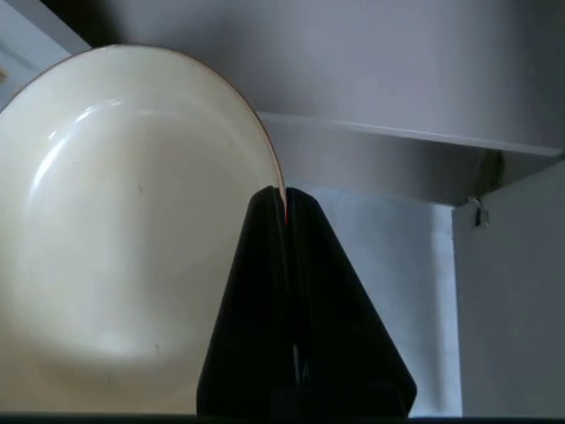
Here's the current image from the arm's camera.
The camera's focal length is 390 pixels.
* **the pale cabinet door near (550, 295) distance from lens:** 377 mm.
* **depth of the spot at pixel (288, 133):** 664 mm.
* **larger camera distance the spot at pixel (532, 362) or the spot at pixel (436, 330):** The spot at pixel (436, 330).
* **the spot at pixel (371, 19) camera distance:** 390 mm.
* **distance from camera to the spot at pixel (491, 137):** 367 mm.
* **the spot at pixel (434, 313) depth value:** 739 mm.
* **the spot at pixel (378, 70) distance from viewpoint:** 384 mm.
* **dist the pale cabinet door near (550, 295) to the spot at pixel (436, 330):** 391 mm.
